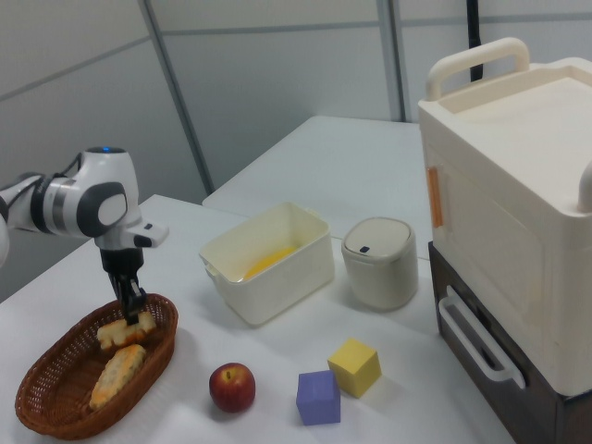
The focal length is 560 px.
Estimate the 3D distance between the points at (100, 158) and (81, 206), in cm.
10.4
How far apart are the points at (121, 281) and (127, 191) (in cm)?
18.7
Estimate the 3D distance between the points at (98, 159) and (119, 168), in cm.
3.8
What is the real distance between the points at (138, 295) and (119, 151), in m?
0.270
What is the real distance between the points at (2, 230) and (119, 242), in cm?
30.4
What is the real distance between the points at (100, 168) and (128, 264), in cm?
19.6
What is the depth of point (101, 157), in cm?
95.2
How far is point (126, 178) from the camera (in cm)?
98.5
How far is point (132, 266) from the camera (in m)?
1.050
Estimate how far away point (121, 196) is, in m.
0.955
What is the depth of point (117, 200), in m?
0.941
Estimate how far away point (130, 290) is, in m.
1.071
